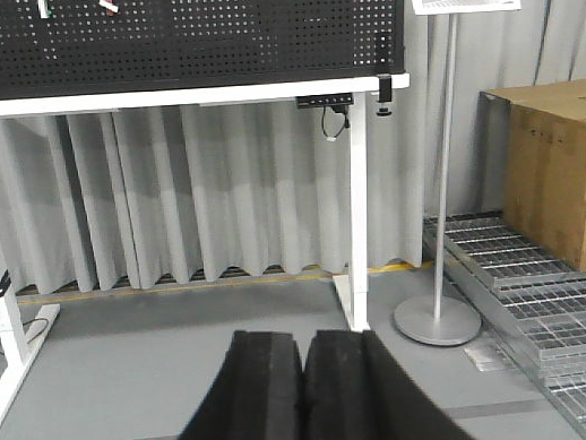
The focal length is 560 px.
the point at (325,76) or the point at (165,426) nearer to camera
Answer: The point at (325,76).
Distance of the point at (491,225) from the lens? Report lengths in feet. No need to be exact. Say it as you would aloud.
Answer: Seven feet.
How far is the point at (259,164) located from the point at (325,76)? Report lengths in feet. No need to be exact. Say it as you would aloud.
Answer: Three feet.
